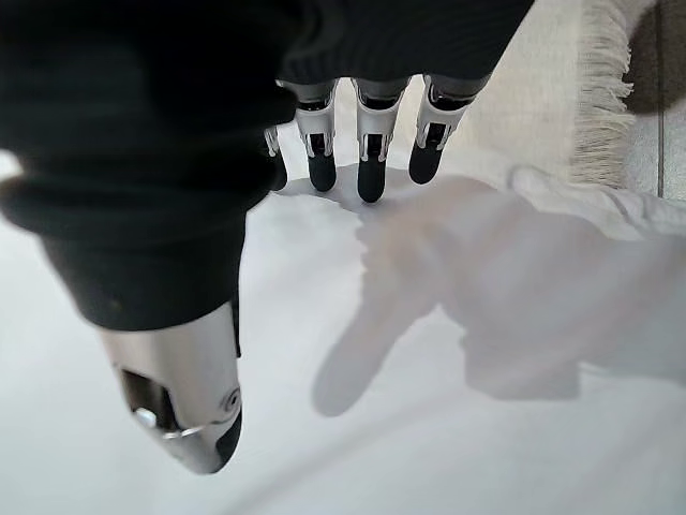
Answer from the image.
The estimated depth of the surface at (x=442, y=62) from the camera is 80 millimeters.
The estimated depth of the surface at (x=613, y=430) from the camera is 148 millimeters.
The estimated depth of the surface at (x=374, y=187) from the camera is 183 millimeters.
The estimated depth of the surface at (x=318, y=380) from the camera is 155 millimeters.
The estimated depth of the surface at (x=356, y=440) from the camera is 146 millimeters.
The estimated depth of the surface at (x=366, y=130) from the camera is 156 millimeters.
